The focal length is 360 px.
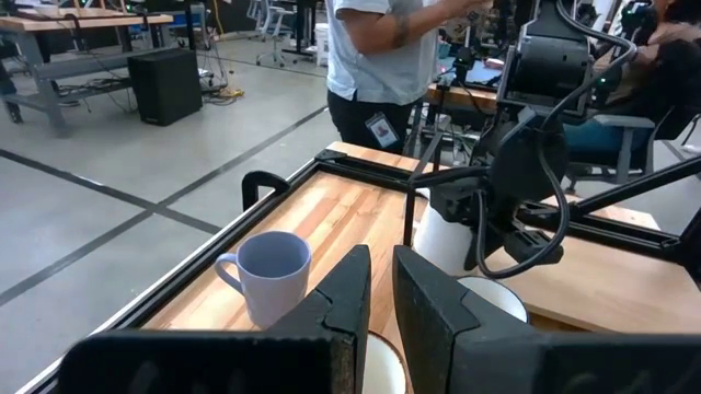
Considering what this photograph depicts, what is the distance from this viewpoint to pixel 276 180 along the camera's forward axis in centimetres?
70.5

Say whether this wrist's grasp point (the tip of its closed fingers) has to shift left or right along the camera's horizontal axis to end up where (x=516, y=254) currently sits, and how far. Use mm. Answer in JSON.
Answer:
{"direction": "right", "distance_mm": 156}

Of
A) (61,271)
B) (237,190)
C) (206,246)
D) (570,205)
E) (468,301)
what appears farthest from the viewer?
(237,190)

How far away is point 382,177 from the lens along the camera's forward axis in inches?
31.70

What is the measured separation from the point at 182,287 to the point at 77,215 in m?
2.035

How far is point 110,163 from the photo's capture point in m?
2.560

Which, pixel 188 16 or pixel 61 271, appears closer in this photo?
pixel 61 271

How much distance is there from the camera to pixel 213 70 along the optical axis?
4806 millimetres

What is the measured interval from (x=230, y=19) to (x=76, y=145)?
155.62 inches

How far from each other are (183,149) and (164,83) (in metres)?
0.739

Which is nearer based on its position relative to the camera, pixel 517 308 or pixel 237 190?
pixel 517 308

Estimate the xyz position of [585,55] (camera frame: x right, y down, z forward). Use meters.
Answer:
(0.216, -0.135, 0.326)

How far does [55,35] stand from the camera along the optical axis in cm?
298.0

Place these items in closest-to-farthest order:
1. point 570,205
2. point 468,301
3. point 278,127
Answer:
point 468,301 < point 570,205 < point 278,127

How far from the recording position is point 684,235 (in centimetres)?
59.7

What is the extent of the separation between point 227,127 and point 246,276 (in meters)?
3.270

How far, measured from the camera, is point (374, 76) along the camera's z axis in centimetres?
110.3

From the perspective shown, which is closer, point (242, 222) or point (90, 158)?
point (242, 222)

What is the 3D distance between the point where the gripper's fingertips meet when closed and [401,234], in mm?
544

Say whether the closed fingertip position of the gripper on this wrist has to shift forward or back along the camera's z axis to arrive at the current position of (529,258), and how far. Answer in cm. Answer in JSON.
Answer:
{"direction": "forward", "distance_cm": 23.1}

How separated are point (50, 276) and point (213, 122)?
2156 millimetres

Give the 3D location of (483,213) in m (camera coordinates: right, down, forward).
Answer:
(0.137, 0.014, 0.372)

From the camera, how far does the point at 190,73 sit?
11.344 ft

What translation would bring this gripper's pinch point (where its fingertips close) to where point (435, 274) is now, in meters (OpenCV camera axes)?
(0.009, -0.002, -0.026)

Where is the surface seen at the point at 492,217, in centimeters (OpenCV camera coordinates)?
(15.3, 1.9, 38.7)

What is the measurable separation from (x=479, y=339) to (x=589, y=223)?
0.784m

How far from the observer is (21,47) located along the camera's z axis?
2.525m
